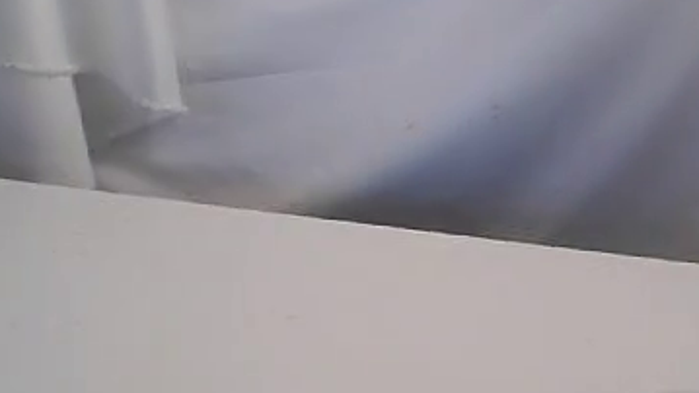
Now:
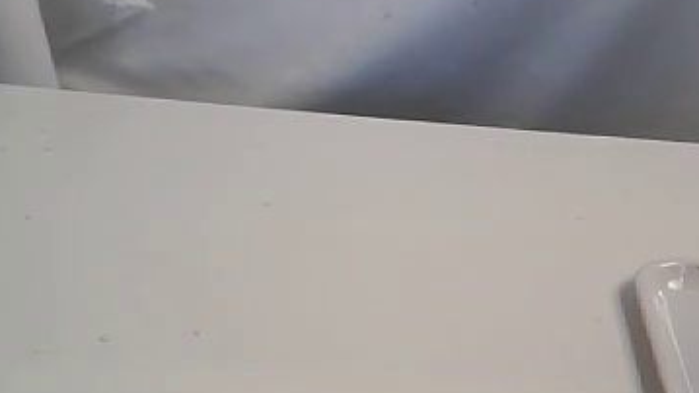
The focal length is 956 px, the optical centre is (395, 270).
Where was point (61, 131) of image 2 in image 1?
[93, 235]
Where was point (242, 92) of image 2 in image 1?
[268, 193]
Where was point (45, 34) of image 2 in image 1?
[83, 132]
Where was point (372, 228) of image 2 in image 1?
[389, 347]
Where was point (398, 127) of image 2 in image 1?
[417, 240]
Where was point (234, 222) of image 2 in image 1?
[255, 336]
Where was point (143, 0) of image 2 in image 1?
[178, 104]
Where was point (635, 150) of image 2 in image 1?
[648, 272]
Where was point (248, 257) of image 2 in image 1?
[267, 374]
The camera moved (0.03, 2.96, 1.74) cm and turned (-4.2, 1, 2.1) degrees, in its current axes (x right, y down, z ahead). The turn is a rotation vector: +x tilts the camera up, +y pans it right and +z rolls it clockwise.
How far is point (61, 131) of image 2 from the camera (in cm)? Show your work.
Same point in image 1: (93, 235)
Lens distortion: small
Corrected for the turn = (93, 235) rotated by (4.2, -1, -2.1) degrees = (71, 176)
Shift in y = 176 - 131 = 45 px
Pixels from centre = 176 - 270 = -94 px
Depth = (focal length * move down - pixels from centre * move ahead) / shift = (956 * 2.96 - (-94) * 1.74) / 45 = (2829.76 - (-163.56)) / 45 = 2993.32 / 45 = 66.5 cm
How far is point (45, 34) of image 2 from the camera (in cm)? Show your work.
Same point in image 1: (83, 132)
Lens distortion: small
Corrected for the turn = (83, 132) rotated by (4.2, -1, -2.1) degrees = (54, 71)
Shift in y = 71 - 34 = 37 px
Pixels from centre = 71 - 270 = -199 px
Depth = (focal length * move down - pixels from centre * move ahead) / shift = (956 * 2.96 - (-199) * 1.74) / 37 = (2829.76 - (-346.26)) / 37 = 3176.02 / 37 = 85.8 cm
